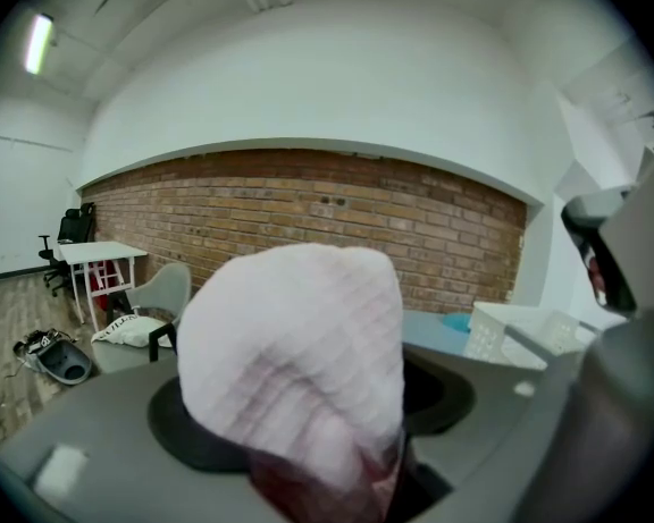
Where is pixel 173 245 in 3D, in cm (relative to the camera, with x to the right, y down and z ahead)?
(-98.5, -10.2, 86.1)

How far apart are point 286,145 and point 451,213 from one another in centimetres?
82.2

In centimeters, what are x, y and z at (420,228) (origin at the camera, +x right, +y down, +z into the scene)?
(42.8, -15.0, 72.4)

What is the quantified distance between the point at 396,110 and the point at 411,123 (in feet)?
0.268

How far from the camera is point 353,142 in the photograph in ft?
1.937

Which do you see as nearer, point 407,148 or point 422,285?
point 407,148

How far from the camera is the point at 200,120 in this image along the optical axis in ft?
2.045

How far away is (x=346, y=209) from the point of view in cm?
74.8

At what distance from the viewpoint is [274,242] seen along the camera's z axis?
0.798 meters

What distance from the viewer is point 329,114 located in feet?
1.884

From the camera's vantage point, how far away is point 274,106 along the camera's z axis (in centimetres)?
58.8

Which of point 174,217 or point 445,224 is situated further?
point 174,217

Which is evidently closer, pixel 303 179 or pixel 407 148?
pixel 407 148

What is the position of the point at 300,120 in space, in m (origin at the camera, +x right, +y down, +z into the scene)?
(-0.105, -0.590, 0.589)

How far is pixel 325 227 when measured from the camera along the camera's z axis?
2.517 ft

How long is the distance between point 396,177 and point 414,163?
11.8cm

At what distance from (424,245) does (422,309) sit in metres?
0.307

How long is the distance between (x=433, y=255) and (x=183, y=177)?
58.29 inches

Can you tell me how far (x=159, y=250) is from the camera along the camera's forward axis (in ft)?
2.878

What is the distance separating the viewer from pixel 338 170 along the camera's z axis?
0.729 m

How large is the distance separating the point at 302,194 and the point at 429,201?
591mm
